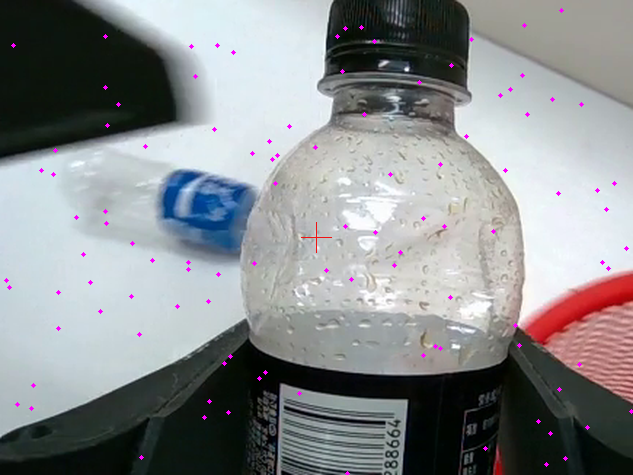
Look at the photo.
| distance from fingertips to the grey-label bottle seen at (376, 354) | 4.0 cm. |
